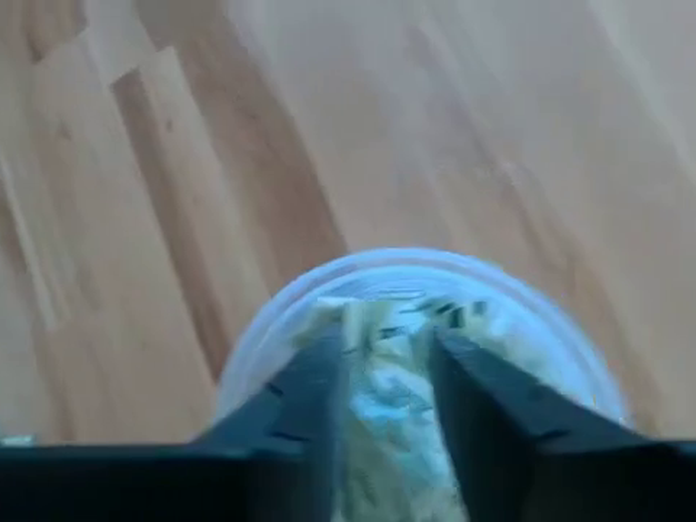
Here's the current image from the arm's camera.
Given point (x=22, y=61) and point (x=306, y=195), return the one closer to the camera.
point (x=306, y=195)

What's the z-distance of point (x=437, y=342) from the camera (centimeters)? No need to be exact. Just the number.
10

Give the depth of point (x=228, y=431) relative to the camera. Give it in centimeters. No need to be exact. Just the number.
6

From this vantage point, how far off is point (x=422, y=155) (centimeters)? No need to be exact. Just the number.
21

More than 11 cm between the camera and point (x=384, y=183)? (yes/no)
yes

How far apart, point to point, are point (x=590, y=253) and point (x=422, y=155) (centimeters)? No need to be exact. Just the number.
8

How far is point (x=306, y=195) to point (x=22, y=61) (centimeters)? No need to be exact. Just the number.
21

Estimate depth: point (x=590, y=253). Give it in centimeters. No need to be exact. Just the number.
19

